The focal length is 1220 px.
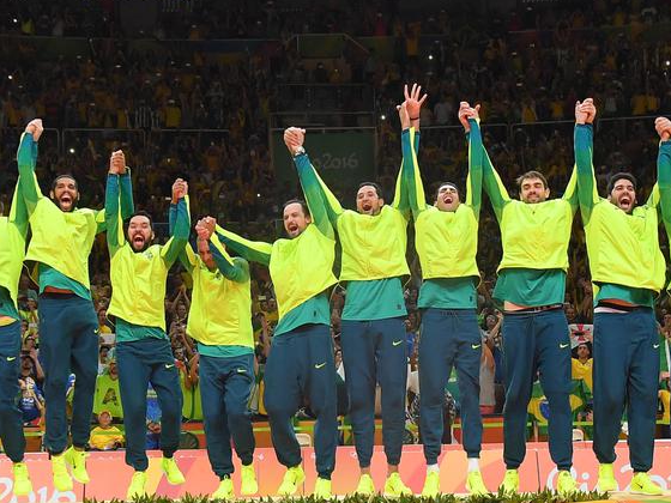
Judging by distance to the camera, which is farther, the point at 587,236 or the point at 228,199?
the point at 228,199

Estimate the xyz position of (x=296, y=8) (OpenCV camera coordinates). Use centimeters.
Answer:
(-86, -536, 2722)

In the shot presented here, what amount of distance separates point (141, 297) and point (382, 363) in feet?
6.76

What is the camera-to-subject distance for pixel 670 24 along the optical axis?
25.9 m

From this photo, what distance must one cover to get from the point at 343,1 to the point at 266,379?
62.9 ft

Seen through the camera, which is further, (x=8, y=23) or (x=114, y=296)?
(x=8, y=23)

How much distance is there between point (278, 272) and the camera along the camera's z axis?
964 cm

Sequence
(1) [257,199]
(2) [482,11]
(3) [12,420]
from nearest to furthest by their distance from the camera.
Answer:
(3) [12,420] < (1) [257,199] < (2) [482,11]

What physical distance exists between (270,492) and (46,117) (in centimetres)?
1516

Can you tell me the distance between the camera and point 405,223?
32.2 ft

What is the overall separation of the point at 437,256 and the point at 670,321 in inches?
320

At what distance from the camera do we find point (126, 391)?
9850 mm

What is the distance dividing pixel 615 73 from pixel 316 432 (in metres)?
17.5

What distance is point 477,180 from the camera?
9.63m

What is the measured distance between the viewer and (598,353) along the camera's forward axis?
30.3ft

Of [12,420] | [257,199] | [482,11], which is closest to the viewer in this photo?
[12,420]

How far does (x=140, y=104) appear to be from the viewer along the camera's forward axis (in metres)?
24.9

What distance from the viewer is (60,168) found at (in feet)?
76.4

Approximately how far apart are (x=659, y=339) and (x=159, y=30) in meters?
18.8

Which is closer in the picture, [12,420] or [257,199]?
[12,420]

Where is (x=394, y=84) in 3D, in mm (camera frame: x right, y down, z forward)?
(1229, -3458, 25416)

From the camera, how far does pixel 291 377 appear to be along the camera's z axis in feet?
31.0

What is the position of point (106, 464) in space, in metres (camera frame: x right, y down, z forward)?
(-2.10, 1.95, 11.14)
